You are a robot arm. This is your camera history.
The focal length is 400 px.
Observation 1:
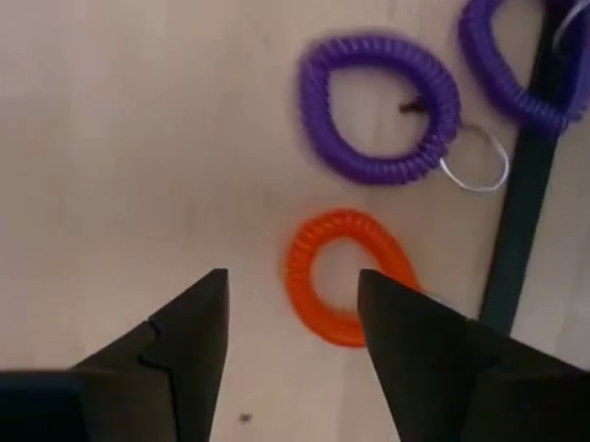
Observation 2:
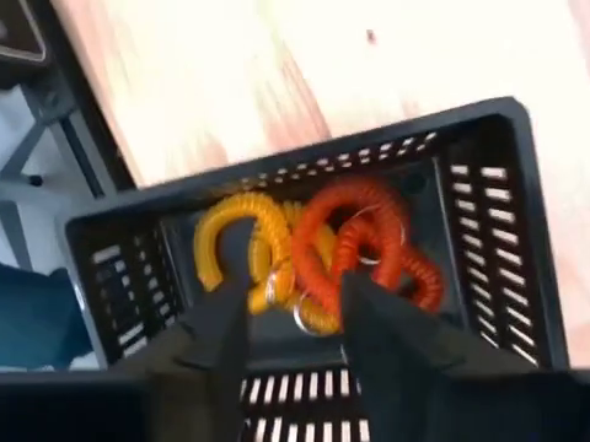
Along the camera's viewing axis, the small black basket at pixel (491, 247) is 5.7 inches out.
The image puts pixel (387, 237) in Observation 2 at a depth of 6.4 inches.
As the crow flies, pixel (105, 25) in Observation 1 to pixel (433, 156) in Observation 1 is 4.5 inches.
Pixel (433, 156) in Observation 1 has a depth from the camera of 5.7 inches.
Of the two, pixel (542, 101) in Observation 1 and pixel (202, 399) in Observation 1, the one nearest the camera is pixel (202, 399) in Observation 1.
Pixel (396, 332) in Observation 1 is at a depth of 3.3 inches.
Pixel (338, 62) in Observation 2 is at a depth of 6.9 inches.
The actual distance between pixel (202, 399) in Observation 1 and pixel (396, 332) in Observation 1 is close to 1.6 inches.
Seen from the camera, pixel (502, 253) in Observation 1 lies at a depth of 6.9 inches.
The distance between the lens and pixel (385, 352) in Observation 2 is 3.1 inches.
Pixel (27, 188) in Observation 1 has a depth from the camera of 4.8 inches.
